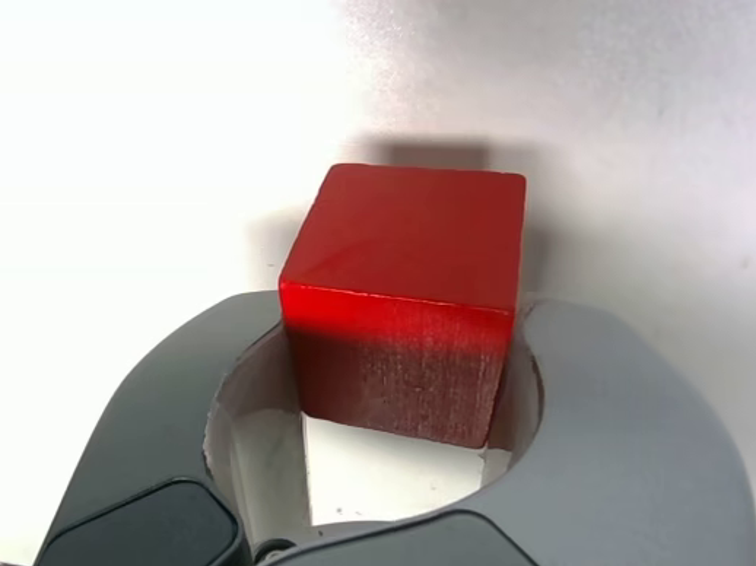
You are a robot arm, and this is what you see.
What would you say the width of the red cube is?
3.9 centimeters.
